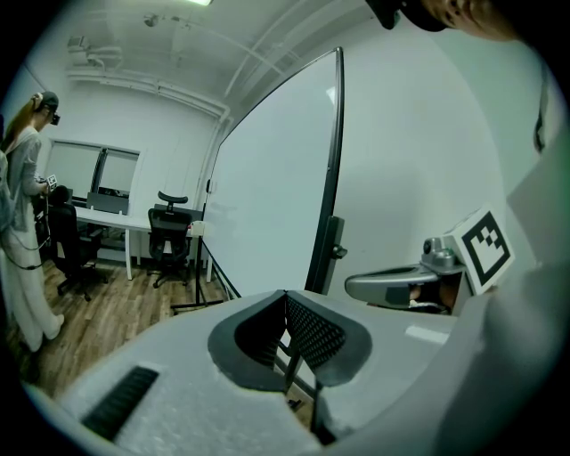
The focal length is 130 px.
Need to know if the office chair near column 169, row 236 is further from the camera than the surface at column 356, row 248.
yep
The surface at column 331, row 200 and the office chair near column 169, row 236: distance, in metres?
about 1.864 m
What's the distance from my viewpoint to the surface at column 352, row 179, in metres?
about 0.612 m
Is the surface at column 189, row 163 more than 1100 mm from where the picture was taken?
yep
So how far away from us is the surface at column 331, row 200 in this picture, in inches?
about 7.5 in
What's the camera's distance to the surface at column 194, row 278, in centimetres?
about 174.5 cm
